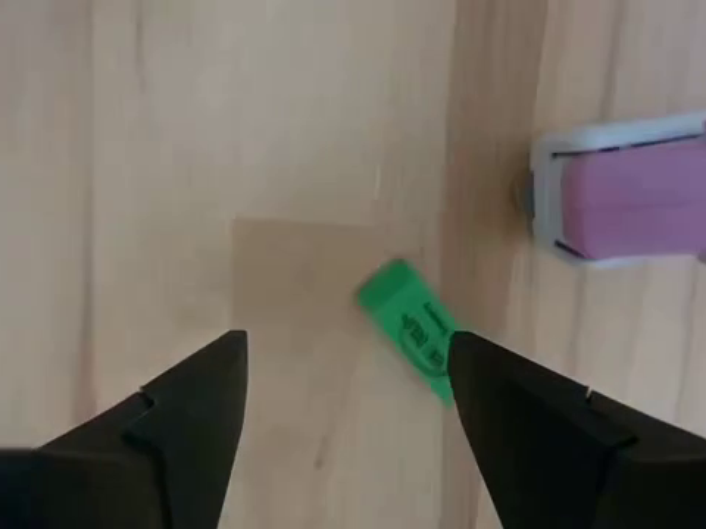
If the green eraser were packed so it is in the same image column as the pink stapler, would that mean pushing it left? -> no
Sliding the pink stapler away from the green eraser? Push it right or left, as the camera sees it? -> right
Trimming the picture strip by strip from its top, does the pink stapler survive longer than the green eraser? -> no
